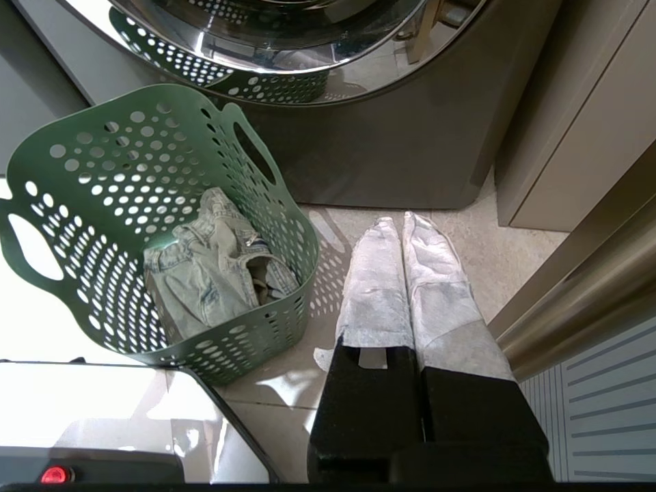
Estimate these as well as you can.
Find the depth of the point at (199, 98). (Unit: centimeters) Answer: About 63.2 cm.
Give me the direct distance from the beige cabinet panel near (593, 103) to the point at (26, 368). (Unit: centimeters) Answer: 76.0 cm or so.
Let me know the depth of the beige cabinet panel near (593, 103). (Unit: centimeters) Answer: Close to 54.0 cm.
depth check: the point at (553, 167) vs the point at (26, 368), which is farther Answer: The more distant is the point at (553, 167).
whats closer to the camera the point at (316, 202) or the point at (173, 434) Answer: The point at (173, 434), I think.
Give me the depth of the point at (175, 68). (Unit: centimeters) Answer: About 59.0 cm.
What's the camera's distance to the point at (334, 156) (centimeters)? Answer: That's 72.7 cm.
